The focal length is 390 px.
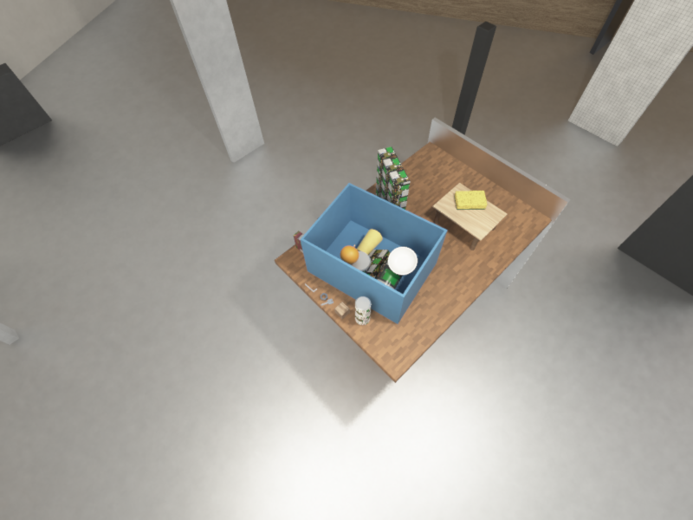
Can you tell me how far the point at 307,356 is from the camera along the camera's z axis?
197.3cm

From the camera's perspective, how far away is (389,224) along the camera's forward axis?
1.49m

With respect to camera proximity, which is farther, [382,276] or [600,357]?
[600,357]

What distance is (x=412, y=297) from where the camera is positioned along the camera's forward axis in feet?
4.59

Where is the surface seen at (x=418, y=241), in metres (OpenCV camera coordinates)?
(0.270, -0.069, 1.466)

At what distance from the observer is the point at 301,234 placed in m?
1.50

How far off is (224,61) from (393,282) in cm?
165.0

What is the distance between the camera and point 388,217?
1.47 metres

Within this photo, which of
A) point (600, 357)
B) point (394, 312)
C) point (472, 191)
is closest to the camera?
point (394, 312)

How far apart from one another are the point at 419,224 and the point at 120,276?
5.844 feet

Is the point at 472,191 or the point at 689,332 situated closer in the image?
the point at 472,191

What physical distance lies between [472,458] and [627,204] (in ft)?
5.99

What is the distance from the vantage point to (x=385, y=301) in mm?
1306

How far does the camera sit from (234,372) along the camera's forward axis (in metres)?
1.94

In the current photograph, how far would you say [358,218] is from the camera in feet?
5.23

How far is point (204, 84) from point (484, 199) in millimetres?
1644

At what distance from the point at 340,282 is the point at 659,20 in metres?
2.28

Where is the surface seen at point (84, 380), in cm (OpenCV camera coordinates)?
(-129.5, 59.3, 194.2)

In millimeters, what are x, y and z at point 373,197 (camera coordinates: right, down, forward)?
(99, -227, 1421)

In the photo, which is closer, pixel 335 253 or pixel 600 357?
pixel 335 253

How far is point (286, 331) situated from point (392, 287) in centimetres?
87.3

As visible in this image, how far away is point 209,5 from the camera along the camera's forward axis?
192.7 centimetres

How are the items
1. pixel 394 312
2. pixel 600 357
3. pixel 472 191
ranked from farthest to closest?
pixel 600 357
pixel 472 191
pixel 394 312
